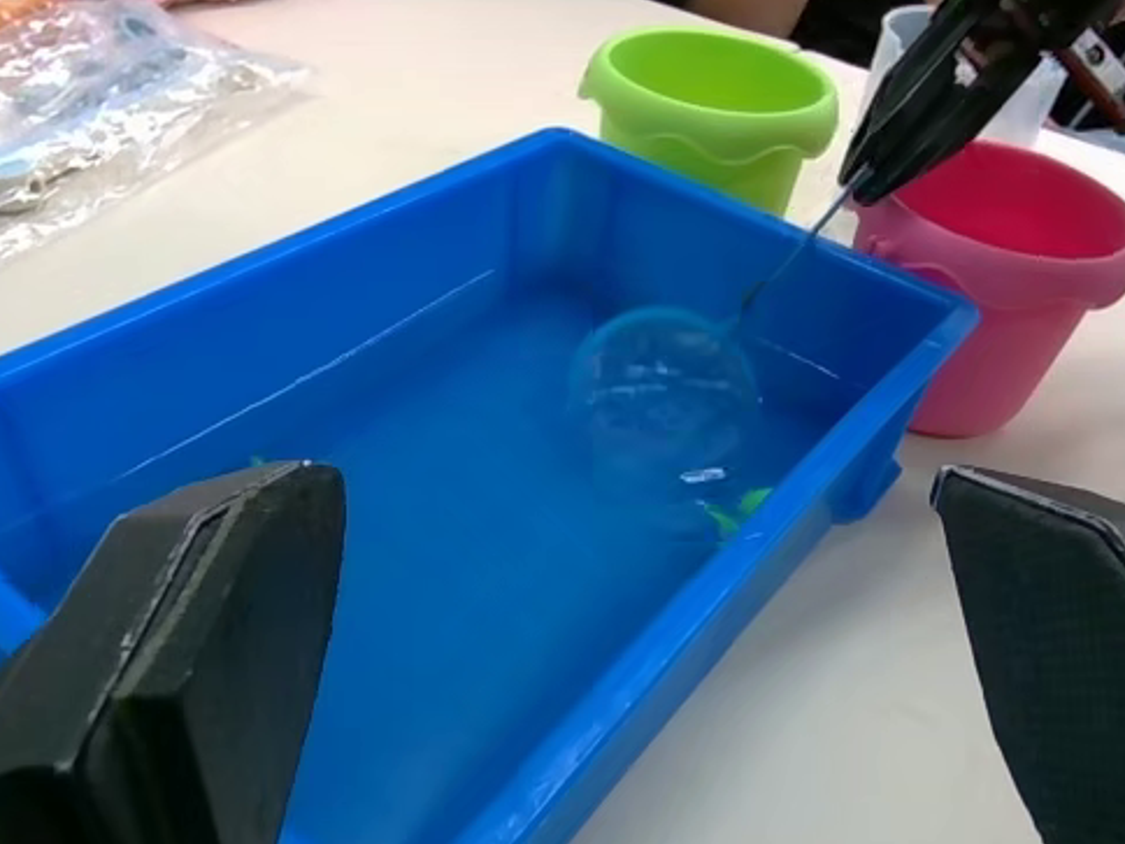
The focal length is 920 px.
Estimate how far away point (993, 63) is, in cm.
32.0
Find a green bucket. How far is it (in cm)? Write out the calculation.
Position in the image: (749, 124)
Endpoints: (596, 54), (823, 150)
Apparent size = √((823 − 596)² + (150 − 54)²) = 246 px
True size ≈ 11.1 cm
Distance = focal length × true size / apparent size = 920 × 11.1 / 246 = 41.5 cm
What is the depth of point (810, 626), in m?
0.302
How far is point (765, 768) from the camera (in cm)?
26.4
